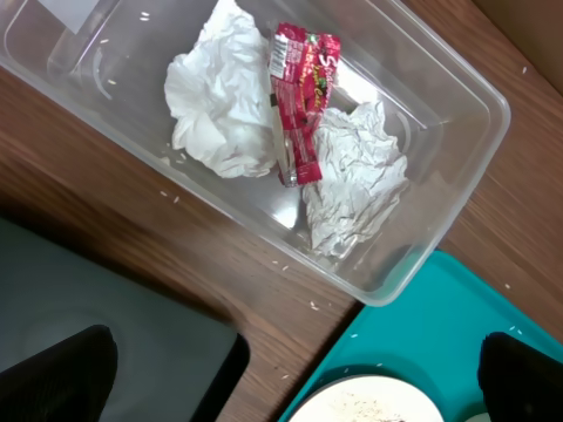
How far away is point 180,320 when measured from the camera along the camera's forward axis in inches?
13.98

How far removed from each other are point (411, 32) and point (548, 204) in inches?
10.85

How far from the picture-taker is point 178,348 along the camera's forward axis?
35.7 cm

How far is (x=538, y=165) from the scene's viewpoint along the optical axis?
0.40 m

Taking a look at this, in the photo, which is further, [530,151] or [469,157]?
[530,151]

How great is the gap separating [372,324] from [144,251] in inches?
9.20

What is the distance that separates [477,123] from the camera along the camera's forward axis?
30.1cm

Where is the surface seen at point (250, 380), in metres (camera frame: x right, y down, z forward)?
(-0.030, 0.167, 0.375)

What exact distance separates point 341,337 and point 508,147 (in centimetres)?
26.8

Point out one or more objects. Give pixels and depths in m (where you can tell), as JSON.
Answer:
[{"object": "red wrapper", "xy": [300, 100], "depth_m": 0.326}, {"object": "clear tub", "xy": [468, 164]}]

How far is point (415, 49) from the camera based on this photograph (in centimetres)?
28.7

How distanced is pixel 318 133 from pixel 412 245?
12.4cm

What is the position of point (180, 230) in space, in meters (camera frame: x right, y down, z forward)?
(-0.092, 0.018, 0.353)

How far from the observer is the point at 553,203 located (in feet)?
1.35

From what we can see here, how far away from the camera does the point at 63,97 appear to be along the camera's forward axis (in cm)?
24.0

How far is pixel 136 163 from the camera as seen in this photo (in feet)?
1.12

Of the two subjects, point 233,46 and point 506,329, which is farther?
point 506,329

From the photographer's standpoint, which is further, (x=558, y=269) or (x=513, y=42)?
(x=558, y=269)
